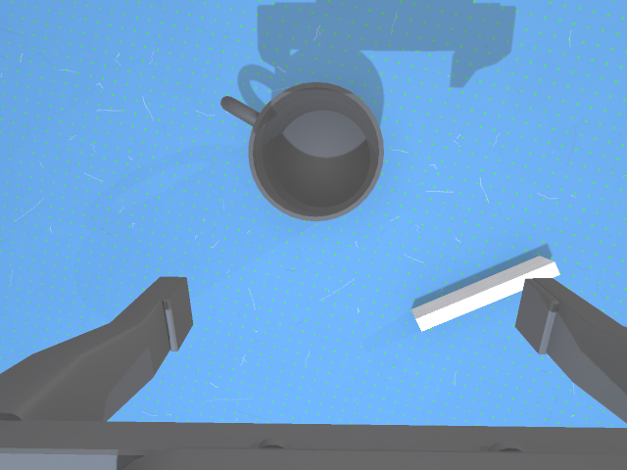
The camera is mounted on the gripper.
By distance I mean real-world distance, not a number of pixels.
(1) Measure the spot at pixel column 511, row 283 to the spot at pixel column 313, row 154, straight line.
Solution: 0.189 m
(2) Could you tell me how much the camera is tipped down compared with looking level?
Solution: 80 degrees
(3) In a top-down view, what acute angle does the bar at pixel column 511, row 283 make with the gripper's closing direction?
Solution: 26 degrees
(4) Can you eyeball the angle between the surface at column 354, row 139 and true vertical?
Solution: 90 degrees
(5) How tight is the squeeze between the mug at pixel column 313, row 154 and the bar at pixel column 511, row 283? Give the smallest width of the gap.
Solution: 0.108 m
